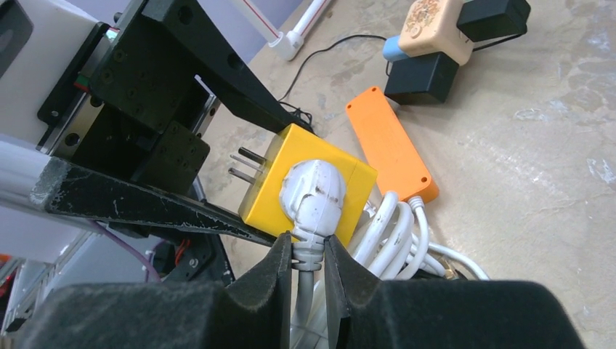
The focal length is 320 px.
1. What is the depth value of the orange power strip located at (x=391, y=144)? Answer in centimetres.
Roughly 33.2 centimeters.
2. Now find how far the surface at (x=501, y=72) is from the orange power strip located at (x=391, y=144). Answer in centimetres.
Roughly 13.9 centimeters in a straight line.
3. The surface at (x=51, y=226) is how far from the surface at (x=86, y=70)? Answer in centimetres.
Roughly 96.5 centimeters.
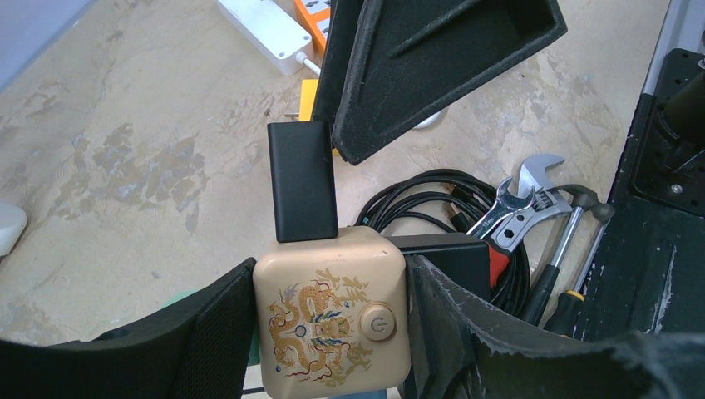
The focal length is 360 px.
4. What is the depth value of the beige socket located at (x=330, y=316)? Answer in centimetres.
Roughly 12.5 centimeters.
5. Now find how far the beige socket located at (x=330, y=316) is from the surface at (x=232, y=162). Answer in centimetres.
Roughly 31.2 centimeters in a straight line.
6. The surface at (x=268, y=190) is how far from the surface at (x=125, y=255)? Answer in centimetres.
Roughly 15.9 centimeters.
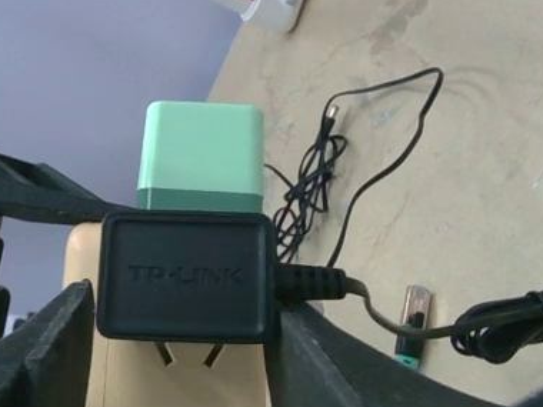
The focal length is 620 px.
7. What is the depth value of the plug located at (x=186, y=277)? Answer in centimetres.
Roughly 12.0 centimeters.
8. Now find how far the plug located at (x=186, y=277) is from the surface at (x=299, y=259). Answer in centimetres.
Roughly 35.8 centimeters in a straight line.
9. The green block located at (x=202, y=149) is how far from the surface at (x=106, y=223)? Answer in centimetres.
Roughly 8.3 centimeters.
